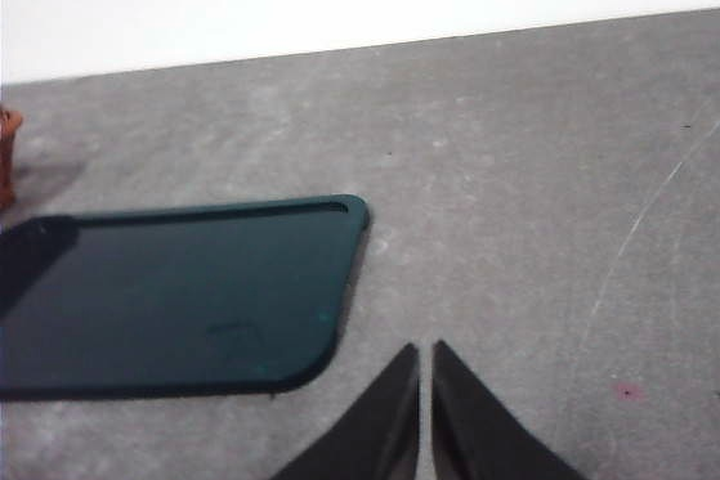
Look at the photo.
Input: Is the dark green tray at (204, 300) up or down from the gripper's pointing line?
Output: down
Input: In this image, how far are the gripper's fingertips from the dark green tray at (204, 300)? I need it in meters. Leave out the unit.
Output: 0.243
